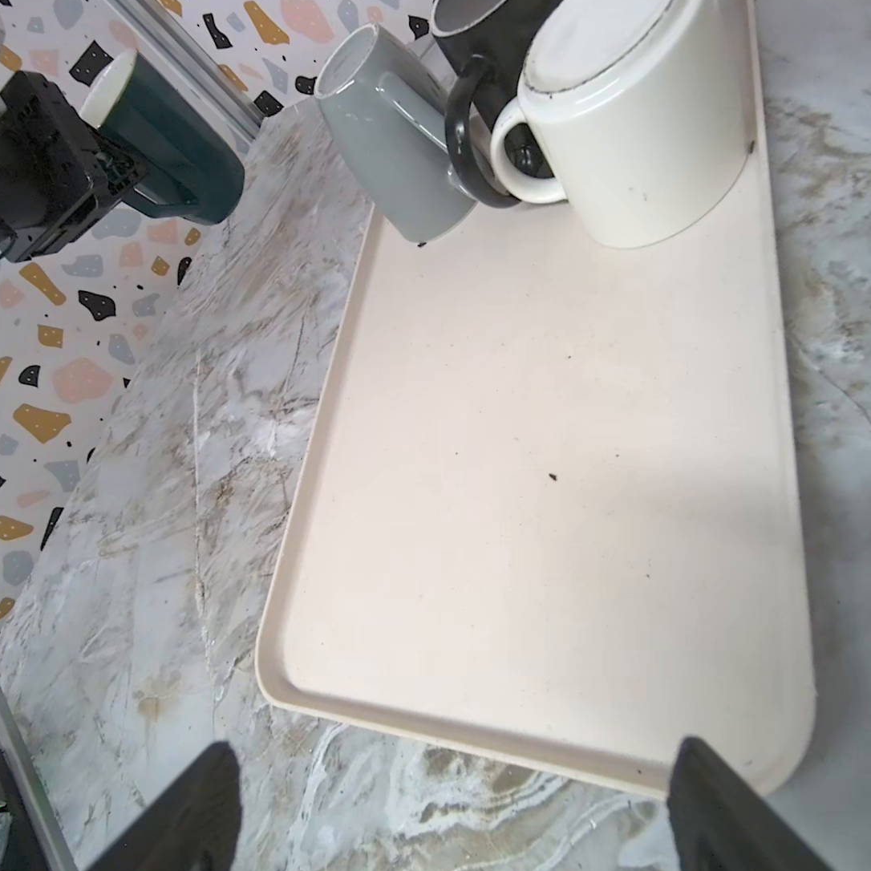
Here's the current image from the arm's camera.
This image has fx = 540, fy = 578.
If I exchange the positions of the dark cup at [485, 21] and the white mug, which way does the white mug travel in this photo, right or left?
left

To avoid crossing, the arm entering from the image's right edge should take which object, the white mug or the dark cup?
the white mug

